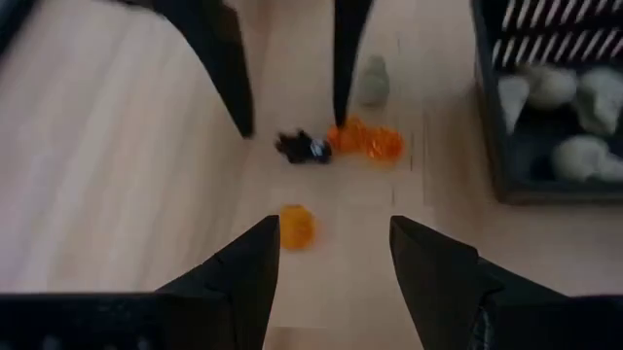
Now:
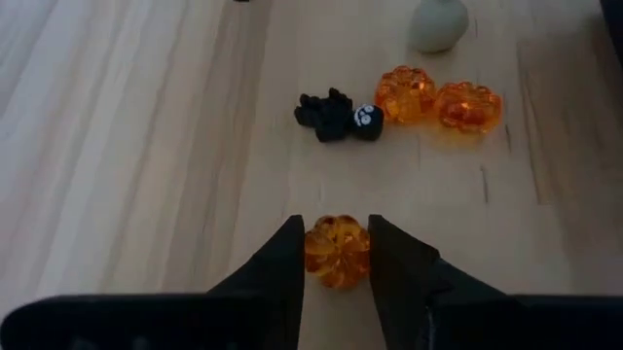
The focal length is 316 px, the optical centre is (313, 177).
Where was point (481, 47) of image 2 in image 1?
[402, 103]
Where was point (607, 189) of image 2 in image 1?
[466, 197]
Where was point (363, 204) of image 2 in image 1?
[316, 203]
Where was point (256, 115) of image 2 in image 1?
[251, 144]
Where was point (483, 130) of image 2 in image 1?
[394, 159]
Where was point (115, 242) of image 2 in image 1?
[153, 226]
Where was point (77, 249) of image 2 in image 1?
[128, 230]
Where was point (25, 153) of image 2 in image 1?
[91, 165]
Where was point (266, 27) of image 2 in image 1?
[261, 83]
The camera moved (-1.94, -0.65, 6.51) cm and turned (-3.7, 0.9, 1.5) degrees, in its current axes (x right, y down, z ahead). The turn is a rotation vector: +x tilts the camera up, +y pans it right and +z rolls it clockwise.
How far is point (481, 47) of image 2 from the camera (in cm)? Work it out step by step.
In image 1: (402, 103)
Lens distortion: small
With the camera's turn undone = (402, 103) rotated by (3.7, -0.9, -1.5) degrees = (396, 79)
Disparity in x = 396 - 481 = -85 px
Pixels from centre = 396 - 313 = 83 px
Depth = (focal length * move right - pixels from centre * move ahead) / disparity = (316 * (-1.94) - 83 * 6.51) / (-85) = (-613.04 - 540.33) / (-85) = -1153.37 / (-85) = 13.6 cm
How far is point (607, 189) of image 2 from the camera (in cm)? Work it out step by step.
In image 1: (466, 197)
Lens distortion: small
With the camera's turn undone = (466, 197) rotated by (3.7, -0.9, -1.5) degrees = (460, 173)
Disparity in x = 460 - 607 = -147 px
Pixels from centre = 460 - 313 = 147 px
Depth = (focal length * move right - pixels from centre * move ahead) / disparity = (316 * (-1.94) - 147 * 6.51) / (-147) = (-613.04 - 956.97) / (-147) = -1570.01 / (-147) = 10.7 cm
